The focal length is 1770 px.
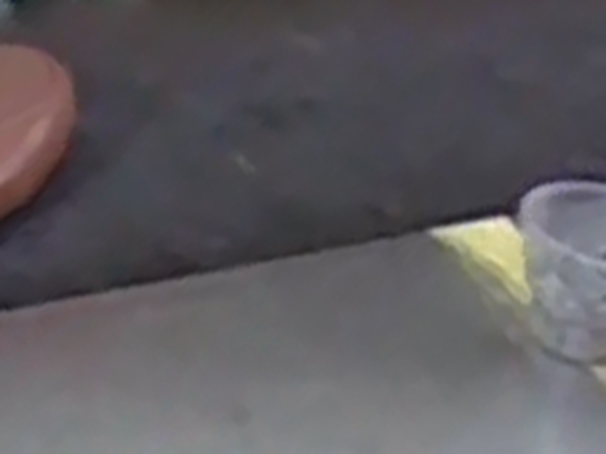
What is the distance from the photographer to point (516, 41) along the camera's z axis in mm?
1030

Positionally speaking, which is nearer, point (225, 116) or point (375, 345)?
point (375, 345)

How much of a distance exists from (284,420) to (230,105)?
32.9 centimetres

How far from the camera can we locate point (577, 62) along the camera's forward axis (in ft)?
3.41

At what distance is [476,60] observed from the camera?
3.307ft

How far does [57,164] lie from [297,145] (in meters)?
0.13

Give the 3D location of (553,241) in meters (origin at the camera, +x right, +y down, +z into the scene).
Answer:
(0.094, 0.005, 0.661)

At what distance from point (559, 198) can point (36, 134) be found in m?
0.25

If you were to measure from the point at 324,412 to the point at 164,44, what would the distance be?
39.7cm

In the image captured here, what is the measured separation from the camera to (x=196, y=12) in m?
1.02

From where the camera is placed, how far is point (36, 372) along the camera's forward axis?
0.62 m

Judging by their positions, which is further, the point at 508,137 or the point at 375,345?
the point at 508,137

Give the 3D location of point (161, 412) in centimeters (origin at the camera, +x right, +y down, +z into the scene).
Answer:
(-4.8, 6.4, 61.1)

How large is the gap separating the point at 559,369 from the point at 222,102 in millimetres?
317

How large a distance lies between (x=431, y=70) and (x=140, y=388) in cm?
42.3

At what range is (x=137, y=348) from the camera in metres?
0.64

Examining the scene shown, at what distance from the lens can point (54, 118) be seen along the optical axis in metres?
0.82

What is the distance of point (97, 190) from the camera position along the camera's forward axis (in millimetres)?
826

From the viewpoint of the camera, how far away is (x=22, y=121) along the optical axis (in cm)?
79.4

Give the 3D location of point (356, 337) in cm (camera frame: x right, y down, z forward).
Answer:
(2.0, 4.1, 66.3)
